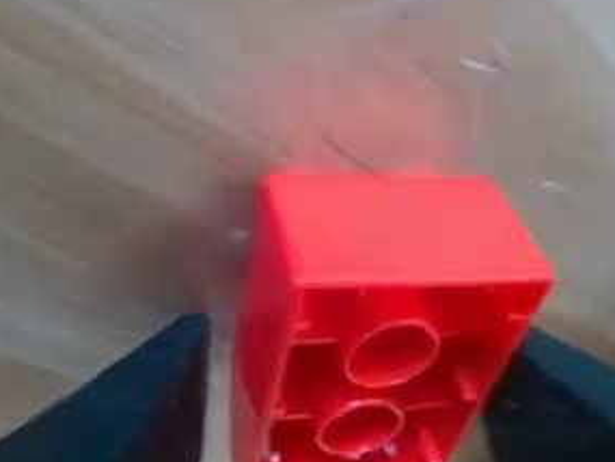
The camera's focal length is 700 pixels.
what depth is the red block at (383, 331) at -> Maybe 9cm.
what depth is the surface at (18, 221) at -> Maybe 9cm.
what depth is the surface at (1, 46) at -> Maybe 8cm.
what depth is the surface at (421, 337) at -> Maybe 9cm.
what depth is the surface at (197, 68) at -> Maybe 9cm.
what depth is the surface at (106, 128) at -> Maybe 9cm.
